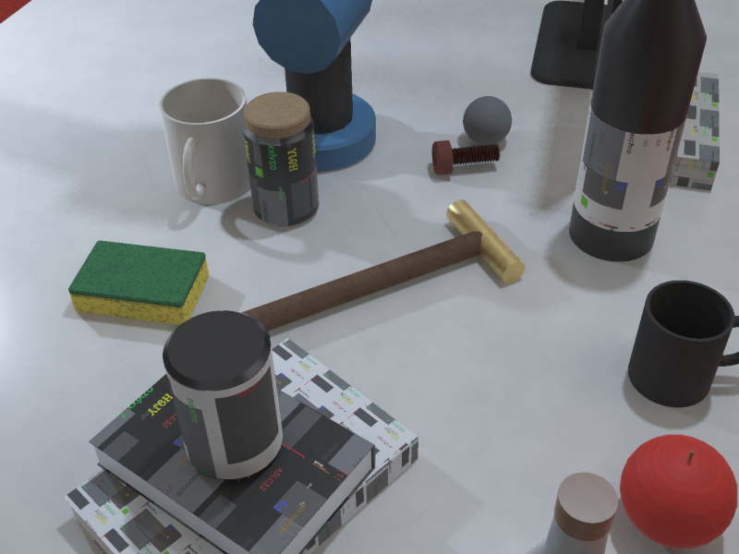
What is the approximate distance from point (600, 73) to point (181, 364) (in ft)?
1.517

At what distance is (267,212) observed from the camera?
3.186ft

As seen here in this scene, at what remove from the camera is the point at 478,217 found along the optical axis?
95.2cm

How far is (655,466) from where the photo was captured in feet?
2.199

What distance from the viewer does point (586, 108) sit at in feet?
3.750

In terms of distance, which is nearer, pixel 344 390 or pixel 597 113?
pixel 344 390

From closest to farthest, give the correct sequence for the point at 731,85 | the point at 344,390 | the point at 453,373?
the point at 344,390
the point at 453,373
the point at 731,85

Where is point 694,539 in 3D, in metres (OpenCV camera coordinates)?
(0.233, 0.189, 0.663)

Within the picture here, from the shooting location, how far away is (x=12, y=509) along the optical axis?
73.6 cm

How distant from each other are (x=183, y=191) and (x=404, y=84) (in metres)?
0.340

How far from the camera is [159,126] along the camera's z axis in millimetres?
1128

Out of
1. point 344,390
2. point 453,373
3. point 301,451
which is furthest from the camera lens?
point 453,373

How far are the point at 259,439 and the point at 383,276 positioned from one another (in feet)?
0.916

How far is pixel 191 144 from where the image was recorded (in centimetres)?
94.3

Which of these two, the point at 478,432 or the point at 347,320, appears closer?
the point at 478,432

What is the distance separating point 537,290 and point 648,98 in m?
0.213

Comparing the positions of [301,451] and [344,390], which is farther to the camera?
[344,390]

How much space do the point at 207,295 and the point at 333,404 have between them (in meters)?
0.211

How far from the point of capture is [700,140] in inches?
40.22

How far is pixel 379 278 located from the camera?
0.894m

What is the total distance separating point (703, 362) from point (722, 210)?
0.292 m

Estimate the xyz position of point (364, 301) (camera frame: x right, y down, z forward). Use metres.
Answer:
(-0.005, 0.024, 0.901)

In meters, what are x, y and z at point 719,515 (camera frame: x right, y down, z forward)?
(0.249, 0.170, 0.657)
